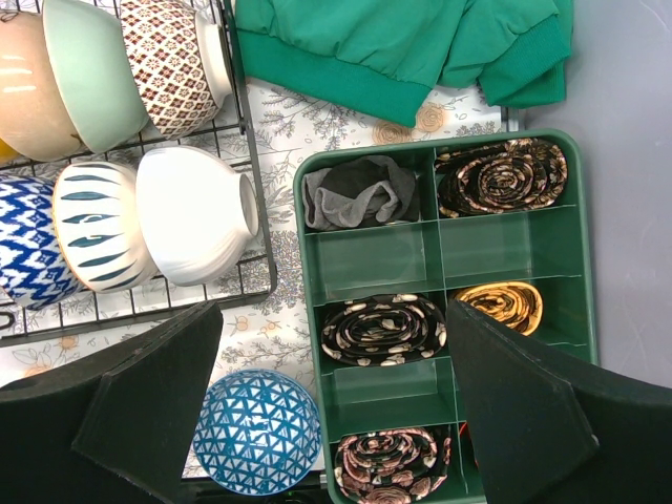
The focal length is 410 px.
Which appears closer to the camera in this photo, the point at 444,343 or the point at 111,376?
the point at 111,376

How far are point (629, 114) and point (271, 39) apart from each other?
11.84 inches

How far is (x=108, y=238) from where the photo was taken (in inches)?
11.95

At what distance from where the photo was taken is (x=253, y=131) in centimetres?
37.9

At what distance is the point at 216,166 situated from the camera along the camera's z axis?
0.32 meters

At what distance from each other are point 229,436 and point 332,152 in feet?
0.87

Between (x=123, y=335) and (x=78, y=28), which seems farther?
(x=123, y=335)

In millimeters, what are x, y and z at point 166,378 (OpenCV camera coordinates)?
(-43, 31, 103)

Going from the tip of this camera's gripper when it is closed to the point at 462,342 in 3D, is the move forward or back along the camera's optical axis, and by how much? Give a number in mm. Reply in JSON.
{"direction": "back", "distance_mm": 21}

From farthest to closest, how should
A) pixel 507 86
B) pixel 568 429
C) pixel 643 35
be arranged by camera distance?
pixel 507 86 > pixel 643 35 > pixel 568 429

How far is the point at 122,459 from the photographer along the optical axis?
0.08 metres

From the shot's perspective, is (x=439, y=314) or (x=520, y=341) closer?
(x=520, y=341)

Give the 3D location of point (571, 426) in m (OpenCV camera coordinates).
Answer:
(0.039, 0.028, 0.068)

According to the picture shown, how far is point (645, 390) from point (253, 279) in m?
0.38

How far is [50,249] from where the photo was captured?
0.31m

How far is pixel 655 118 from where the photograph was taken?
274 mm

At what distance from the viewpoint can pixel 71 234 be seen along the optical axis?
0.965 feet

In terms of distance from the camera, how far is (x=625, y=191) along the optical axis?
0.31 metres

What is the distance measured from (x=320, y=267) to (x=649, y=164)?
27.8 centimetres

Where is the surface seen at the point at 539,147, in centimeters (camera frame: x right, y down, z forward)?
(17.1, -9.2, 34.6)

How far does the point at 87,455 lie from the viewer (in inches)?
2.79

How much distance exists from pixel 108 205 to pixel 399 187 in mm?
222

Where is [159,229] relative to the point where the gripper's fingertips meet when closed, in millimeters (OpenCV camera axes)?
(-125, -38, 143)

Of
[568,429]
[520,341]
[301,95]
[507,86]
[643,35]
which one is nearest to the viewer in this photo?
[568,429]

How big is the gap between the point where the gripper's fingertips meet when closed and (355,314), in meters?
0.23

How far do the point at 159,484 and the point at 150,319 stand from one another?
30.8cm

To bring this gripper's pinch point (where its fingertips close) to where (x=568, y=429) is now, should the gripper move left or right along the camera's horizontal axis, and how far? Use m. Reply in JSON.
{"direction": "right", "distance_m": 0.041}
